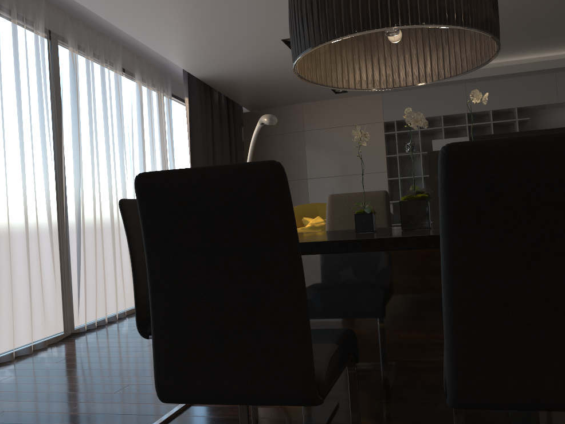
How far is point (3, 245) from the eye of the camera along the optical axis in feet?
11.9

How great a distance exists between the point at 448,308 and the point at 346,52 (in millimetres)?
1102

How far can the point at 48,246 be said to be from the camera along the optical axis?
13.2 feet

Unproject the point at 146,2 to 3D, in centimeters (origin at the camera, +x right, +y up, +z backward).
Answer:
(-99, 155, -383)

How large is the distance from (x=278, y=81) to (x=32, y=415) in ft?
14.9

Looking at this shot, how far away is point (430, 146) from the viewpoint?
23.2 feet

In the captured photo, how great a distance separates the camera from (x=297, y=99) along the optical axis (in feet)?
23.2

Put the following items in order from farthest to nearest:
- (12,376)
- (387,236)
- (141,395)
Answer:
(12,376) → (141,395) → (387,236)

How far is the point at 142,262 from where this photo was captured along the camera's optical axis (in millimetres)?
2133

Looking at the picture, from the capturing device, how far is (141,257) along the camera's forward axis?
7.00 feet

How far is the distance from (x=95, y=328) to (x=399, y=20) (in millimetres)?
3965

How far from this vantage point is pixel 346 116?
709cm

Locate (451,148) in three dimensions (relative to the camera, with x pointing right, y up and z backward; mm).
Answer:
(336, 127, -973)

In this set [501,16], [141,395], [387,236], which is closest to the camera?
[387,236]

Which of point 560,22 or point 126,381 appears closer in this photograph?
point 126,381

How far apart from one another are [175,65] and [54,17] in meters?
1.77

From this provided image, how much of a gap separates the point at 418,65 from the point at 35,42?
10.6 ft

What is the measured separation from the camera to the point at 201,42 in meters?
4.69

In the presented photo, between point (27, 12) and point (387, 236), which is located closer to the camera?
point (387, 236)

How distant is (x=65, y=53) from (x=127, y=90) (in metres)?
0.94

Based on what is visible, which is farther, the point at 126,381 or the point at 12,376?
the point at 12,376

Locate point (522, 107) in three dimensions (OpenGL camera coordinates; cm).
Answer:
(315, 138, -633)

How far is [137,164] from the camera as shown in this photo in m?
5.45
